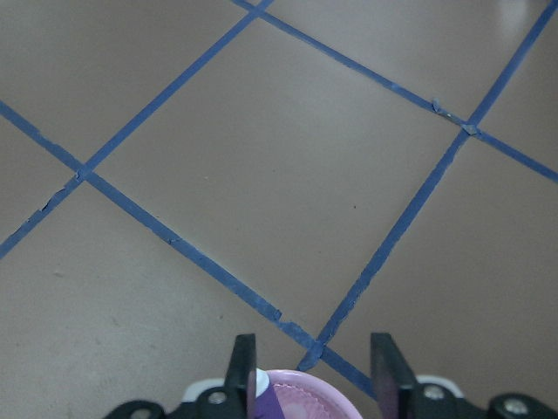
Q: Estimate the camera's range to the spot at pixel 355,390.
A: 11.1 inches
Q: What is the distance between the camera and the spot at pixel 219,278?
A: 12.2 inches
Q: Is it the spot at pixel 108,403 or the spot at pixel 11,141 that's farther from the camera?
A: the spot at pixel 11,141
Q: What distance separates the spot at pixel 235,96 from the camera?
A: 15.0 inches
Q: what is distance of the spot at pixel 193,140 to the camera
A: 14.2 inches
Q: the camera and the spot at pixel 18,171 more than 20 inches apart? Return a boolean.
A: false
